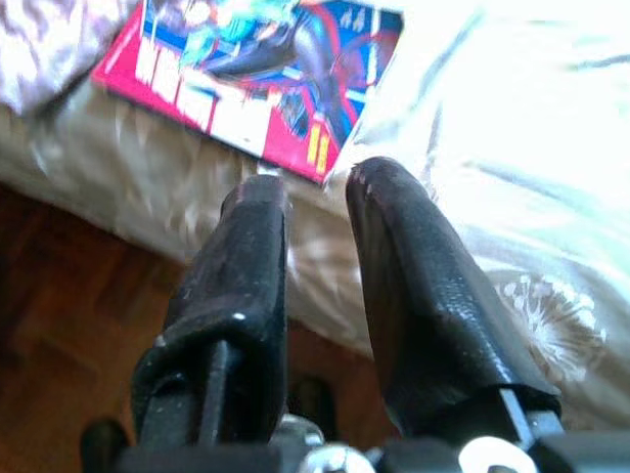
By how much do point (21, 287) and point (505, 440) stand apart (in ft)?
3.209

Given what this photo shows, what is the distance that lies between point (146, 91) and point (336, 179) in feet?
0.526

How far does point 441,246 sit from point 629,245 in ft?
0.944

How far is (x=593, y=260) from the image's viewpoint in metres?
0.278

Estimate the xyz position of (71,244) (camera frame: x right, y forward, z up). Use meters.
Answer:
(-0.494, 0.821, -0.015)

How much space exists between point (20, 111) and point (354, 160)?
0.258 meters

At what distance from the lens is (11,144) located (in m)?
0.356

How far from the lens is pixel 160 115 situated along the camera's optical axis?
308 mm

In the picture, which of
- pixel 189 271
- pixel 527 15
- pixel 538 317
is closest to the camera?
pixel 189 271

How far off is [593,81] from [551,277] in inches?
6.29

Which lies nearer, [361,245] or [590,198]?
[361,245]

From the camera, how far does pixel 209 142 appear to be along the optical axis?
30.4 centimetres

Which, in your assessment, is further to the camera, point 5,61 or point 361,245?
point 5,61

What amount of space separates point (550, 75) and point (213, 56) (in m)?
0.262

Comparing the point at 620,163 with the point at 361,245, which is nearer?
the point at 361,245

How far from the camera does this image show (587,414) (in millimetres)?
295

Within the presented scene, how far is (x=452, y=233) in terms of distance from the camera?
7.1 cm

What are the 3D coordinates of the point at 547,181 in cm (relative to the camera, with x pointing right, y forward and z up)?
(16.7, 29.1, 3.9)

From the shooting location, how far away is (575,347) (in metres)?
0.279

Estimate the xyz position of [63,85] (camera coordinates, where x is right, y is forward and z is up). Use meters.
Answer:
(-0.199, 0.319, 0.120)

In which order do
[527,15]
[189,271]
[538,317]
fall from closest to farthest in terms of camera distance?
[189,271]
[538,317]
[527,15]

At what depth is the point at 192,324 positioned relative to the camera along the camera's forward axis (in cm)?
6.9

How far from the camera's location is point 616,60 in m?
0.313
